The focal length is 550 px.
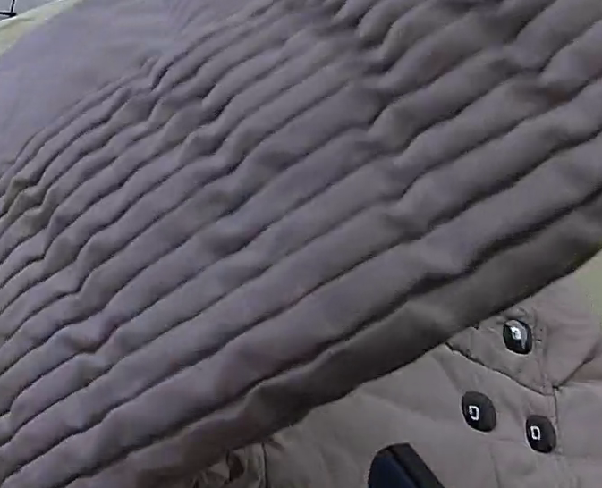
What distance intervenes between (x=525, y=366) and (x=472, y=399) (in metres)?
0.08

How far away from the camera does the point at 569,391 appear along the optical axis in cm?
36.5

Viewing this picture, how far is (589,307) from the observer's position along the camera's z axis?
1.351ft

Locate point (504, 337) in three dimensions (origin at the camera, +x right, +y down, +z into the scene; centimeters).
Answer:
(15.0, 6.2, 37.4)

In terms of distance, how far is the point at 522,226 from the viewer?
0.08m

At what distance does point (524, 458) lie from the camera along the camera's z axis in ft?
0.94

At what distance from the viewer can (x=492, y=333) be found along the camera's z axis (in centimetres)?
37.4

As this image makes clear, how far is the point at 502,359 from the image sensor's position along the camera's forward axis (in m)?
0.35

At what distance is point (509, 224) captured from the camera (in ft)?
0.26

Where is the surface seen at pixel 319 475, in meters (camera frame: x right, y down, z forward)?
(0.011, 0.093, 0.210)

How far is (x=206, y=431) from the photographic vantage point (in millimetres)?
83

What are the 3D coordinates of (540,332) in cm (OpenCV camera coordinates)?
(18.3, 6.0, 38.1)

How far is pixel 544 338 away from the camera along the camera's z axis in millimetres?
379
